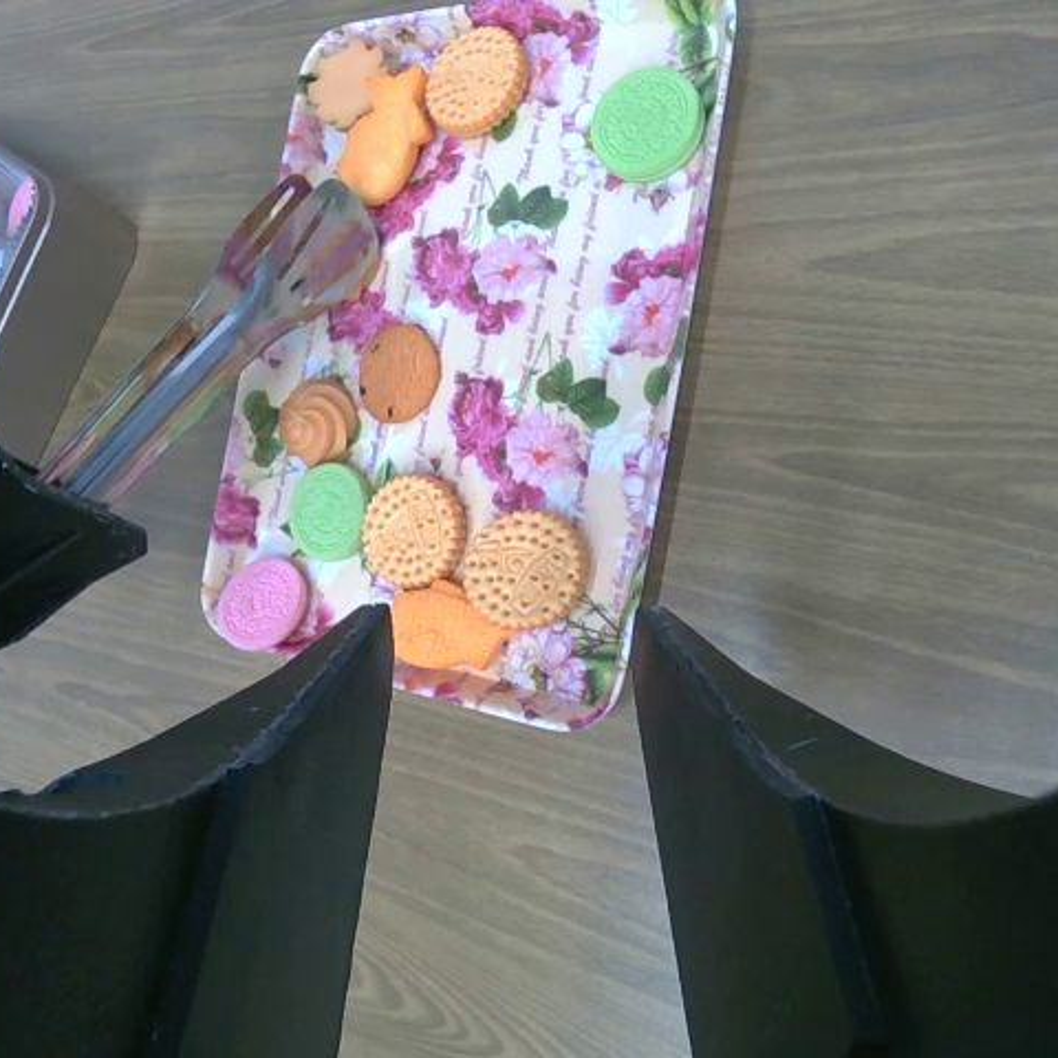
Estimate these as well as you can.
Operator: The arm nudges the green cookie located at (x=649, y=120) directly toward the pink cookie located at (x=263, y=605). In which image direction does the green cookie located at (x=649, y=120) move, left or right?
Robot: left
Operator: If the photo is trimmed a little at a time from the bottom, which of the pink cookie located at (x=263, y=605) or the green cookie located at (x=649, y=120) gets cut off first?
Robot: the pink cookie
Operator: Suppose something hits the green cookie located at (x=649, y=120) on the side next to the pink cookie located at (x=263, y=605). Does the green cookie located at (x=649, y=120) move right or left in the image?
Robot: right
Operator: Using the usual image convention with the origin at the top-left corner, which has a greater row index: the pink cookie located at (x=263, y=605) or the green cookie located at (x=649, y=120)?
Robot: the pink cookie
